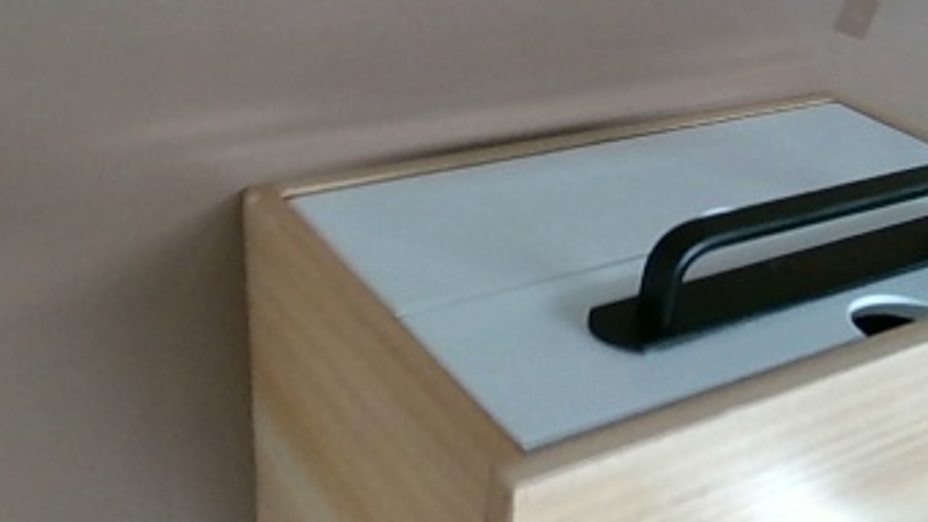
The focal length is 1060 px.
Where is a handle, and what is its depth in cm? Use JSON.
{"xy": [653, 318], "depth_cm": 34.8}
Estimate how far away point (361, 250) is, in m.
0.391
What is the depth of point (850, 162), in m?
0.486
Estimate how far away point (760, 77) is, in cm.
56.4
